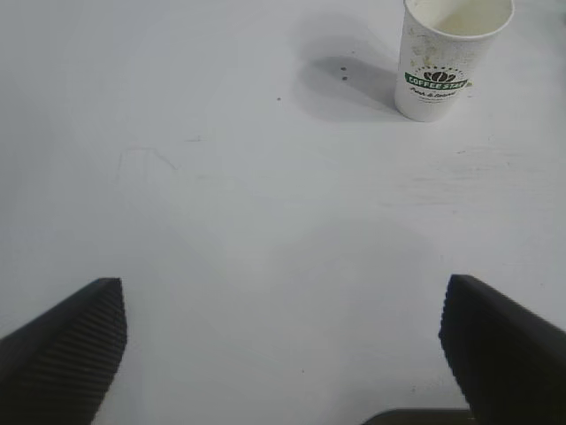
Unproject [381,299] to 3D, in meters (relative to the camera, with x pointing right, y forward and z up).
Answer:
(0.077, 0.377, -0.081)

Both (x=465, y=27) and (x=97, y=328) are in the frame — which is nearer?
(x=97, y=328)

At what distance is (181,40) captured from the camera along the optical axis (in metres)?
0.530

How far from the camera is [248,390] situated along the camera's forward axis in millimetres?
344

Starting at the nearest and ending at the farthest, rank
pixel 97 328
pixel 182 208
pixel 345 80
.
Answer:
pixel 97 328 → pixel 182 208 → pixel 345 80

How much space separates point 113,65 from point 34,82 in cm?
8.5

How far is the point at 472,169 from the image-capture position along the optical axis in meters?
0.439

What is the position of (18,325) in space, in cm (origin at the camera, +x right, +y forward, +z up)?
(-21.7, 36.9, -10.0)

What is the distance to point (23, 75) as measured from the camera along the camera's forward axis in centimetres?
50.4

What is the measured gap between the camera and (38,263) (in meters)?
0.395

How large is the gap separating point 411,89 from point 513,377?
385mm

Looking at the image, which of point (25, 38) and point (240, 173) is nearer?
point (240, 173)

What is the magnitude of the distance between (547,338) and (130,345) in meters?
0.335

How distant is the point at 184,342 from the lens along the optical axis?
1.185ft

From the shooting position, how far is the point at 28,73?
505 mm

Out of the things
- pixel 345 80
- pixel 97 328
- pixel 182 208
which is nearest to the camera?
pixel 97 328

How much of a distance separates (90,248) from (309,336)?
204 mm

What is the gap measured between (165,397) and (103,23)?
0.429m

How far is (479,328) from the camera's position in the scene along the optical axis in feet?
0.343

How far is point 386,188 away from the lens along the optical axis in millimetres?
430

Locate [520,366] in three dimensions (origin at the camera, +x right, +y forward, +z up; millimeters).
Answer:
(45, 90, -32)

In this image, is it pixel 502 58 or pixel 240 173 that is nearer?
pixel 240 173

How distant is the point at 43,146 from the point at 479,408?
464 millimetres
